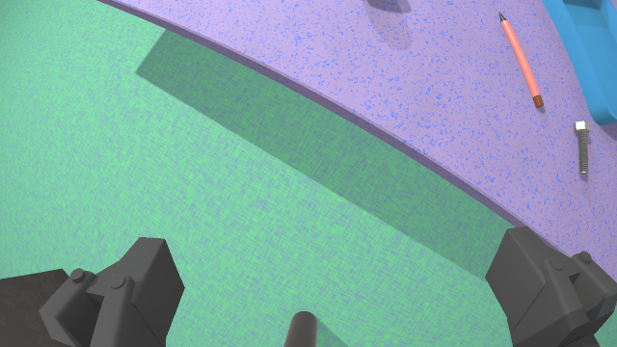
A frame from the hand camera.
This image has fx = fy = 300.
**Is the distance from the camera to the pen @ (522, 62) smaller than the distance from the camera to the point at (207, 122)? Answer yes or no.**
yes

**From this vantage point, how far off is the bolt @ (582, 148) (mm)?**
Estimated at 219 mm.

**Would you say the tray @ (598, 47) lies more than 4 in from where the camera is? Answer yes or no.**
yes

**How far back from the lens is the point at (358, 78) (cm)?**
The point at (358, 78) sits about 25.0 cm away.

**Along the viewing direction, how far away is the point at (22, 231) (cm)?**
The depth is 102.2 cm.

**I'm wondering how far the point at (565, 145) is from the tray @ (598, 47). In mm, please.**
approx 183 mm

